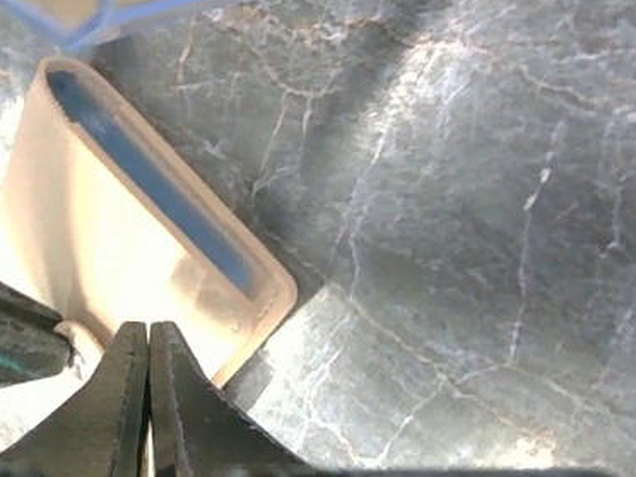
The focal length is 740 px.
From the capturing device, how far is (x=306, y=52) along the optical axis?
0.131 m

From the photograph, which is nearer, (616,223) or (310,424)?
(616,223)

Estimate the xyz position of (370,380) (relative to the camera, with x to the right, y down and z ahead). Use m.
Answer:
(0.009, 0.028, 0.151)

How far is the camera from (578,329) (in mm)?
123

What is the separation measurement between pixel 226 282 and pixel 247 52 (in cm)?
4.6

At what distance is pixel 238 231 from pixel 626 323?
7.2cm

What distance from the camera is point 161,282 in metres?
0.157

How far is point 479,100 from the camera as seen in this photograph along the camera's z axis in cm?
11.8

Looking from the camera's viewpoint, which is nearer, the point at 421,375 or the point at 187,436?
the point at 187,436

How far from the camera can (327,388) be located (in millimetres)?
158

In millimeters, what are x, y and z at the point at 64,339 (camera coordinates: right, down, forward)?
(-62, 25, 172)

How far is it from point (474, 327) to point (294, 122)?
0.156 feet

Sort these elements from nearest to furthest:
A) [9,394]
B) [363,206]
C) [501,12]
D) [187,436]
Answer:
[187,436] → [501,12] → [363,206] → [9,394]

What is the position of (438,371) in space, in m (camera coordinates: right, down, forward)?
(0.021, 0.024, 0.141)

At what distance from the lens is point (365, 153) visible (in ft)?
0.434

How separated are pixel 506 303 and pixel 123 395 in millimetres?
65

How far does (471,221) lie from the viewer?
126 millimetres

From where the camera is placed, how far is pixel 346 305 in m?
0.147

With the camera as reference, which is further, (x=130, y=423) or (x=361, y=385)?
(x=361, y=385)

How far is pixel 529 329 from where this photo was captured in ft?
0.419

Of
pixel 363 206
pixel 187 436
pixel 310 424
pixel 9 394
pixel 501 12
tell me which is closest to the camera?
pixel 187 436

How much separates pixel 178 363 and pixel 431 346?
49 mm
